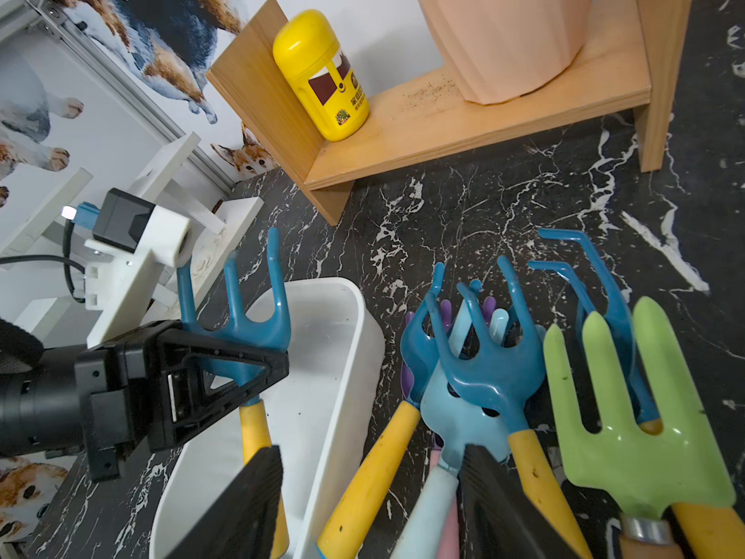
Is it a move to the right to line the TCP up with the rake at (248, 339)? (Y/N)
=> N
By how much should the gripper move forward to bring its tips level with the rake at (248, 339) in inches? Just the number.
=> 5.3
